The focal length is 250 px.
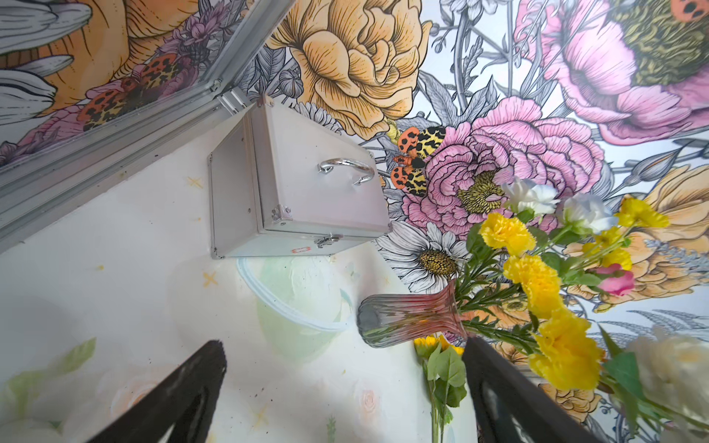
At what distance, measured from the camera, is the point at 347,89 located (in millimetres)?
470

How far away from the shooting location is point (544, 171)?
464 mm

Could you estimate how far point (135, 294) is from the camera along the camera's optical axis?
275mm

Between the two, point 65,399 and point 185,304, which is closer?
point 65,399

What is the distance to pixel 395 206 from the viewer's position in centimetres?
60.3

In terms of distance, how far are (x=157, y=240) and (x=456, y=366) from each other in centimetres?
68.4

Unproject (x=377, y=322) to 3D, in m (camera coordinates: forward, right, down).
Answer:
(0.508, 0.062, 0.207)

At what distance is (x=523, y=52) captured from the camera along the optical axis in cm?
37.2

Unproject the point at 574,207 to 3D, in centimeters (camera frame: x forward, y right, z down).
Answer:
(43.7, 40.0, -1.1)

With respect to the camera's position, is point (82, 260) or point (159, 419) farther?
point (82, 260)

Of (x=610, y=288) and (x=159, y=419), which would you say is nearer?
(x=159, y=419)

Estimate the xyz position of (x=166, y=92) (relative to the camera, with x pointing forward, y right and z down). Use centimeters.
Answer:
(40.8, -29.6, -18.8)

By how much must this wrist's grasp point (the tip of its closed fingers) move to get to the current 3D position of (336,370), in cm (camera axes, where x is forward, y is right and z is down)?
(35.7, -1.9, 21.6)

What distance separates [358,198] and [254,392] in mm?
294

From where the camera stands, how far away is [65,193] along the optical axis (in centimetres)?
26.2

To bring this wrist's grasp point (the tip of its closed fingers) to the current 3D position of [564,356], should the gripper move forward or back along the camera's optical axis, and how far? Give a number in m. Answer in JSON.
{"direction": "forward", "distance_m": 0.151}

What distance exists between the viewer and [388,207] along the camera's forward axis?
1.999ft

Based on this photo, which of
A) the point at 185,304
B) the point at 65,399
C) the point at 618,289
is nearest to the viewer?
the point at 65,399

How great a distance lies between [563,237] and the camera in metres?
0.45

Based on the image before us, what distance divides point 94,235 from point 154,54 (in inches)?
8.27

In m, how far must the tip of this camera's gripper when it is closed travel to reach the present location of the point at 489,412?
0.05

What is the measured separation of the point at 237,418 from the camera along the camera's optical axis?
310 mm

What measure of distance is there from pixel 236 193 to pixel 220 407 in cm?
24.5

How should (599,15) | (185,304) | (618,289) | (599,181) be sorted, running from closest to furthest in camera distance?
(185,304)
(599,15)
(618,289)
(599,181)

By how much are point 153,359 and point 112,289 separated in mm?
81

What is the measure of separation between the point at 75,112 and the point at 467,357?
422mm

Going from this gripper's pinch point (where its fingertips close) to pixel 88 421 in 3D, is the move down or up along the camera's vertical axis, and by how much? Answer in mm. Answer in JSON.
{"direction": "down", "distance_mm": 124}
